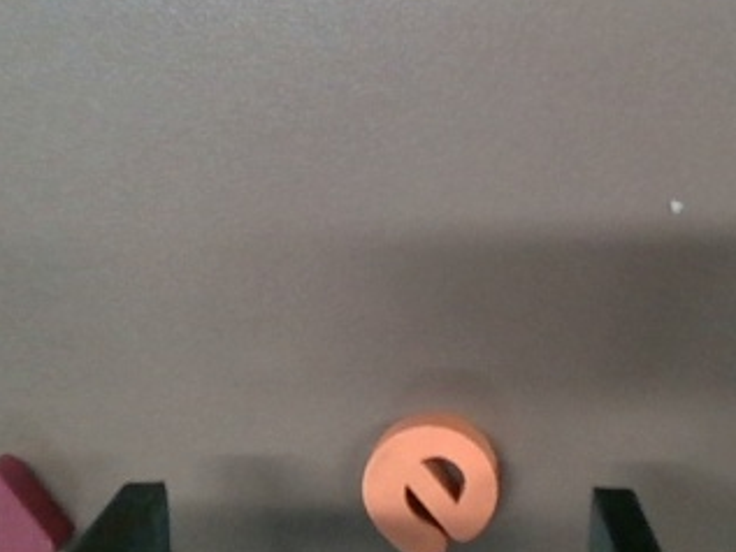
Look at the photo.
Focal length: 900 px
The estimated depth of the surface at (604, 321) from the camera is 6.7 in.
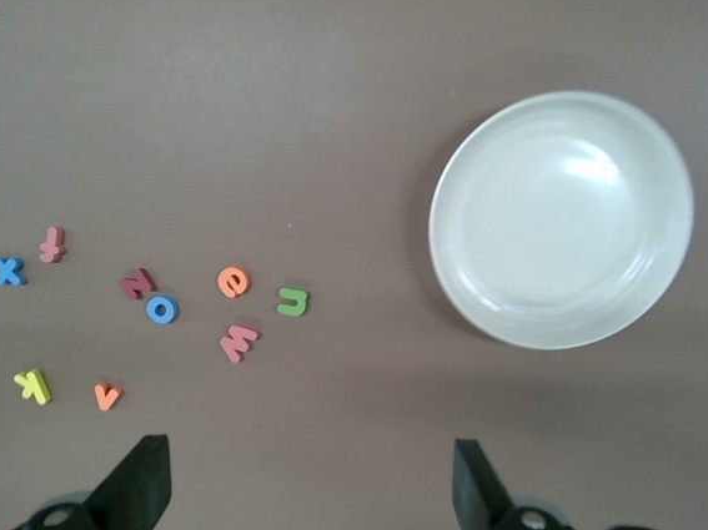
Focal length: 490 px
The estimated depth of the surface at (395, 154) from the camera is 15.7 in.
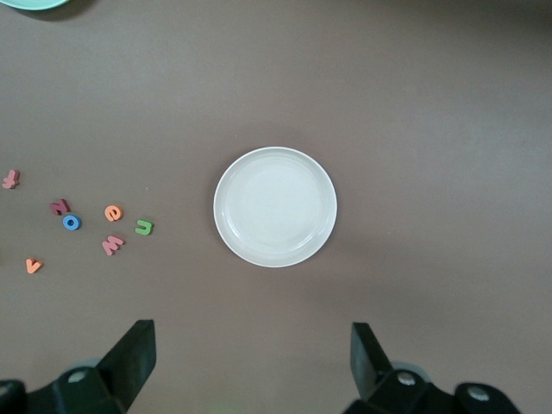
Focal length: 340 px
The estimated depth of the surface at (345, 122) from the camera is 21.2 in.
